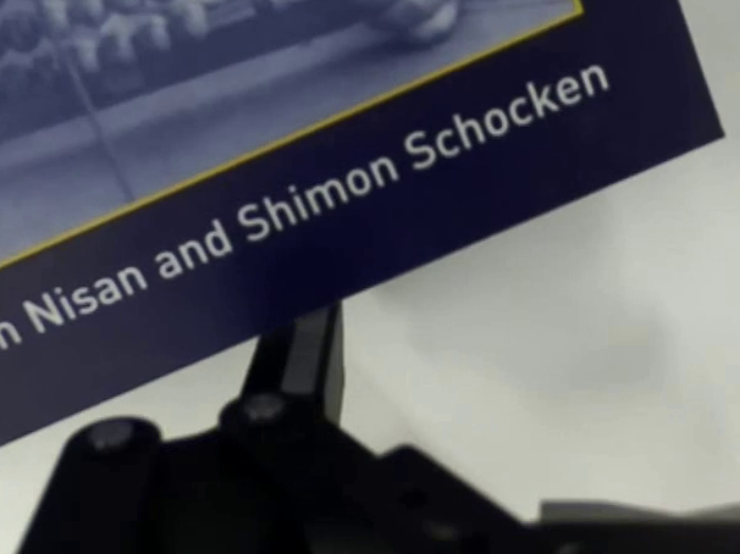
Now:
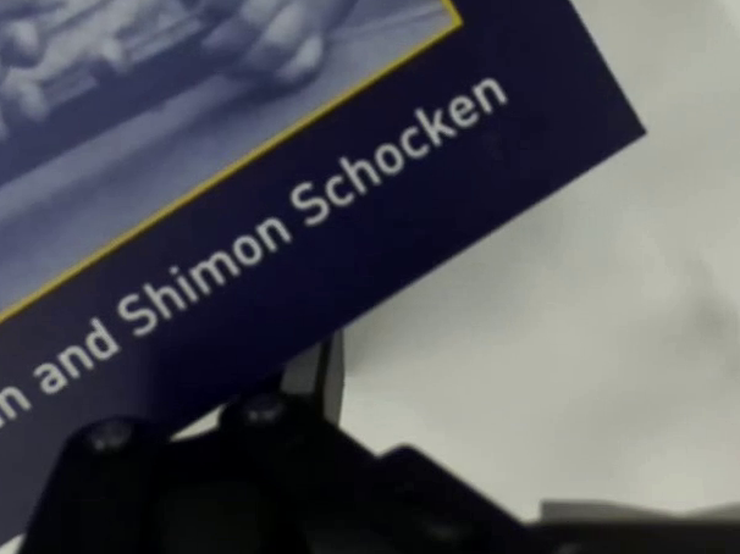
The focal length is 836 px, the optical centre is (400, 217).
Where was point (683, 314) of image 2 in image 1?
out of view
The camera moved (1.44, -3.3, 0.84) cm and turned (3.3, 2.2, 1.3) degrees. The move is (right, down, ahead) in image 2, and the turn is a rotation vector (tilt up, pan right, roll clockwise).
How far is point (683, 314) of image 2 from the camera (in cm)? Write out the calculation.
Same point in image 1: out of view, so can't triangulate
Depth by eye ~ 16.7 cm
